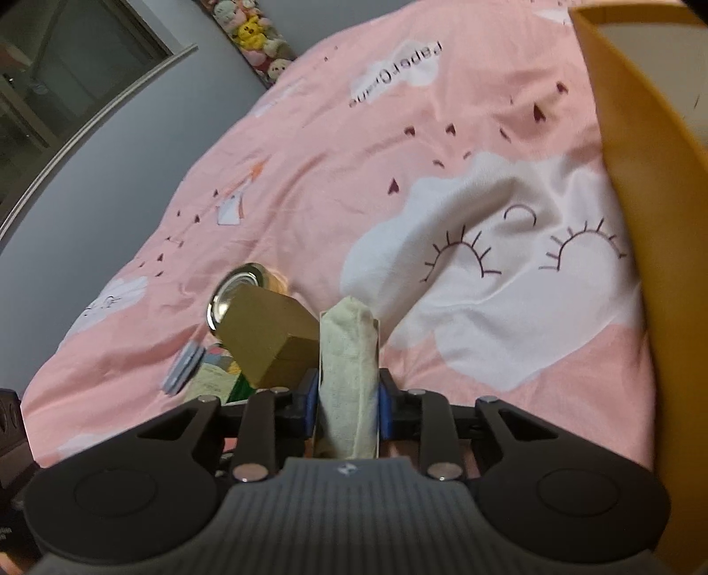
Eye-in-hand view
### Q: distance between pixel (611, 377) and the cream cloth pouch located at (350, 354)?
112 millimetres

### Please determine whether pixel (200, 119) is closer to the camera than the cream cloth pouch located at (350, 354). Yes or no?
no

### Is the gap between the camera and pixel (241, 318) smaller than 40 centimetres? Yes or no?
yes

